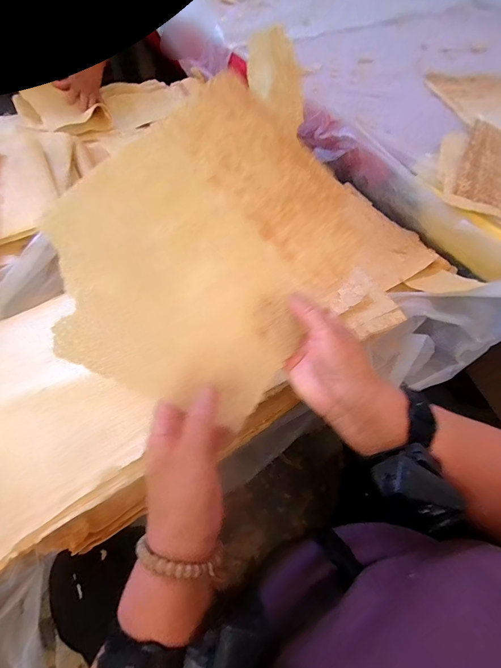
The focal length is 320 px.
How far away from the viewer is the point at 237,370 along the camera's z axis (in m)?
0.318

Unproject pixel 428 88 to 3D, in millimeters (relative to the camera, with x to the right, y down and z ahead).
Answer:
(447, -616, 791)

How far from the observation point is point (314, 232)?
36.3cm

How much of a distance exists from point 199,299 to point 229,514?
677 millimetres

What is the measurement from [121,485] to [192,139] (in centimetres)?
36.1

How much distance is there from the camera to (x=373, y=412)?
27.3cm

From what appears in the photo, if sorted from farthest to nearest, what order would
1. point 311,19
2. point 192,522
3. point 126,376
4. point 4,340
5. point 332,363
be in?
point 311,19 > point 4,340 > point 332,363 > point 126,376 > point 192,522

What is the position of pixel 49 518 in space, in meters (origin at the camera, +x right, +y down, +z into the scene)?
(-0.196, 0.180, 0.307)

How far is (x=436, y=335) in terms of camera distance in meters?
0.541

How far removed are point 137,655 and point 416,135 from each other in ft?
2.897

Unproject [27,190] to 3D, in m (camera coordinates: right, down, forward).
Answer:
(-0.353, -0.227, 0.500)

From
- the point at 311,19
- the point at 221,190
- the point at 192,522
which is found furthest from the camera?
the point at 311,19

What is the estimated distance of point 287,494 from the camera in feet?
2.686

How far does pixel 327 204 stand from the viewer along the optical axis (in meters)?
0.372

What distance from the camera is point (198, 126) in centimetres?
31.8

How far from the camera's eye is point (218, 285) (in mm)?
309

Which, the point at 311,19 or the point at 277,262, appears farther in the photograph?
the point at 311,19

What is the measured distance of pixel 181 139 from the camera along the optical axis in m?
0.310

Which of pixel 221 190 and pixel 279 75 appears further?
pixel 279 75

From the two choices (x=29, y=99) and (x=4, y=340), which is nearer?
(x=4, y=340)

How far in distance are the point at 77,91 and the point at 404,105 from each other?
834 millimetres

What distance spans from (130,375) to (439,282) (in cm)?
51.5

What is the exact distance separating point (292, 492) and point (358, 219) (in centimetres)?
67.5
